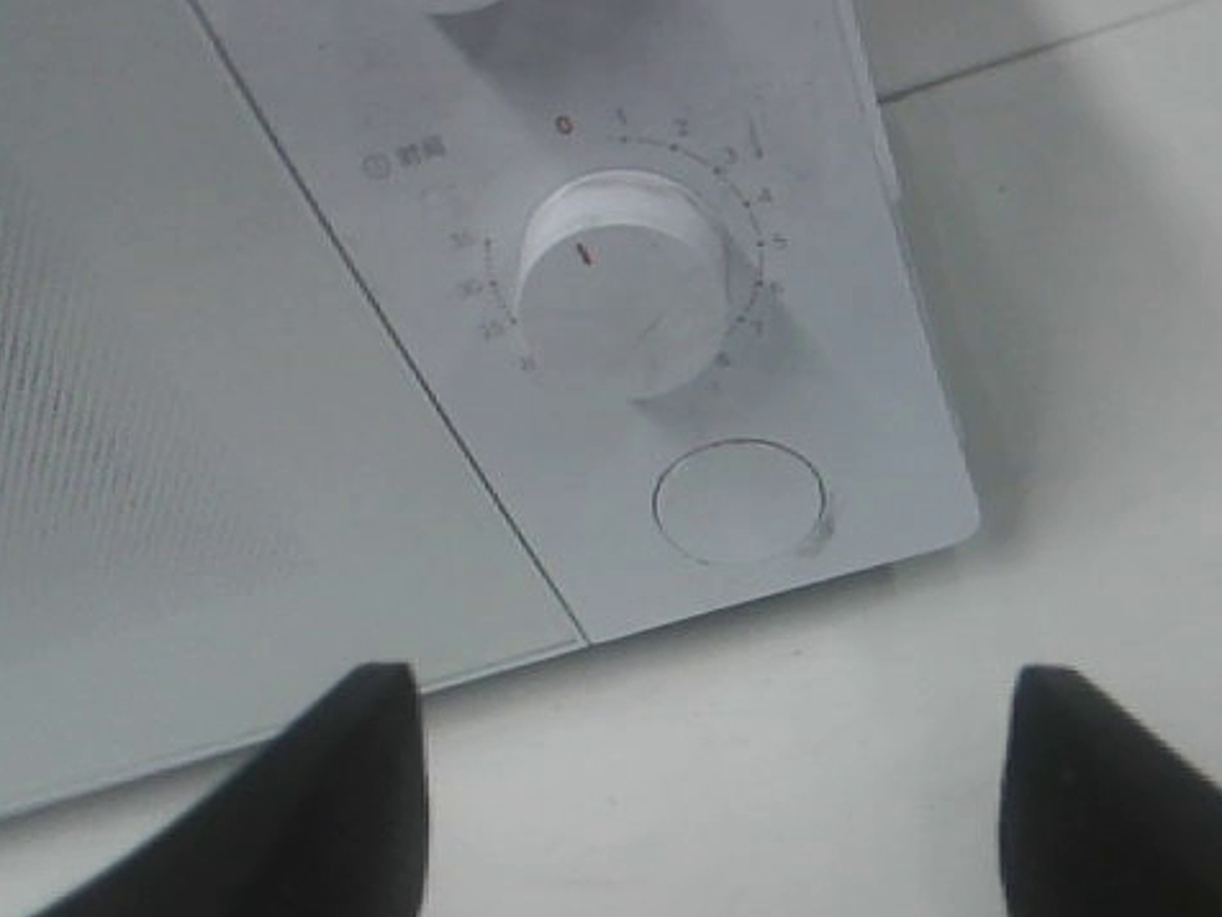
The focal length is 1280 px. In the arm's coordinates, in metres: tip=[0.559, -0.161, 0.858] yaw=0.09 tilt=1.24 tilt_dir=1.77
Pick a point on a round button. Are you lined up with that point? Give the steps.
Round button: at (740, 502)
Where the gripper would land if it went straight down: below the image
Error right in the image ≈ -0.017 m
Error up in the image ≈ 0.120 m
Image right, in the arm's axes = (cos(yaw), sin(yaw)) = (cos(0.09), sin(0.09)) = (0.996, 0.090)
Image up, in the arm's axes = (-sin(yaw), cos(yaw)) = (-0.090, 0.996)
Move = error right × image right + error up × image up = -0.017 × (0.996, 0.090) + 0.120 × (-0.090, 0.996) = (-0.028, 0.118) m
Target = tip + move = (0.559, -0.161) + (-0.028, 0.118) = (0.531, -0.043) m
Length of the move = √((-0.028)² + 0.118²) = 0.121 m
Lined up (within 0.02 m)? 0.121 ≥ 0.02, so no
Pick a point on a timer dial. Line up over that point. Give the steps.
Timer dial: at (627, 283)
Where the gripper would land if it went straight down: below the image
Error right in the image ≈ -0.018 m
Error up in the image ≈ 0.106 m
Image right, in the arm's axes = (cos(yaw), sin(yaw)) = (cos(0.09), sin(0.09)) = (0.996, 0.090)
Image up, in the arm's axes = (-sin(yaw), cos(yaw)) = (-0.090, 0.996)
Move = error right × image right + error up × image up = -0.018 × (0.996, 0.090) + 0.106 × (-0.090, 0.996) = (-0.027, 0.104) m
Target = tip + move = (0.559, -0.161) + (-0.027, 0.104) = (0.532, -0.057) m
Length of the move = √((-0.027)² + 0.104²) = 0.107 m
Already lined up (within 0.02 m)? 0.107 ≥ 0.02, so no
